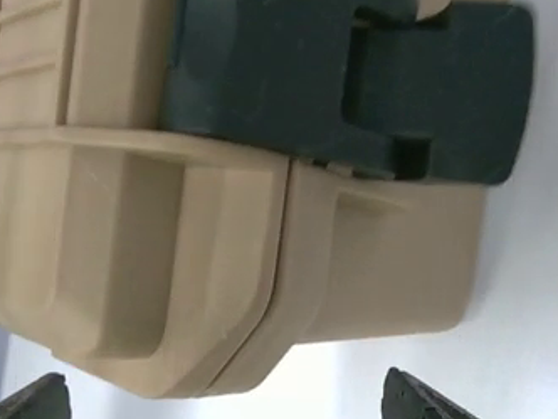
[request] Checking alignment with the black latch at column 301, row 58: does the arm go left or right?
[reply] right
